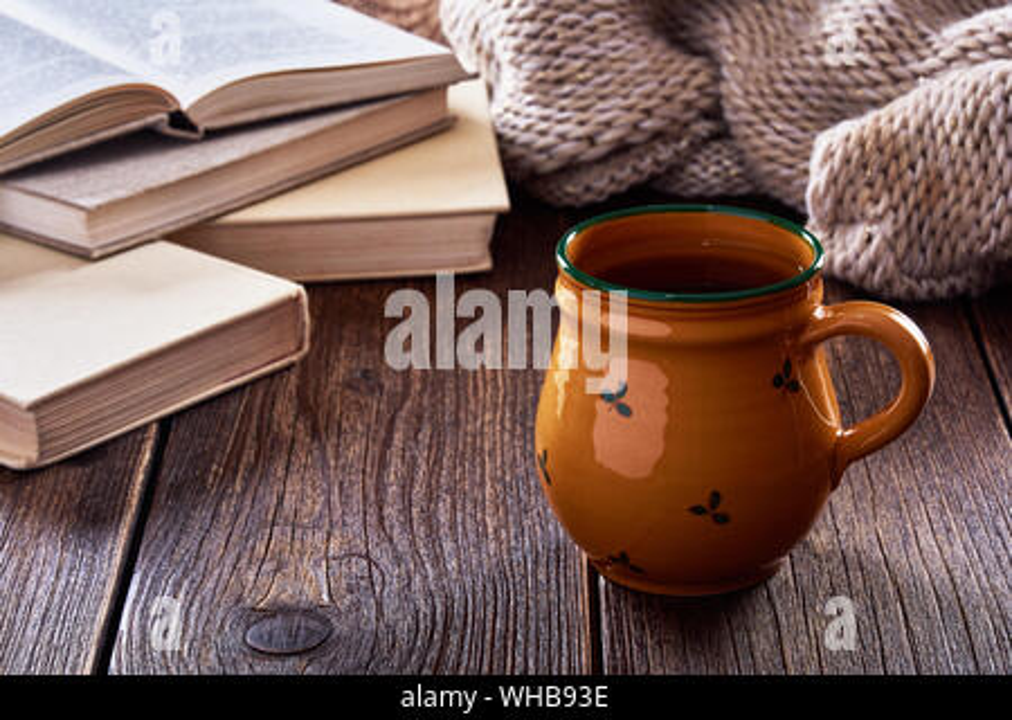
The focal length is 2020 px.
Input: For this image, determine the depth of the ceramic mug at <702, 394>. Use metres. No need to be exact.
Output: It's 0.59 m away.
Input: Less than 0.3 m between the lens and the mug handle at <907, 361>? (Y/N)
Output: N
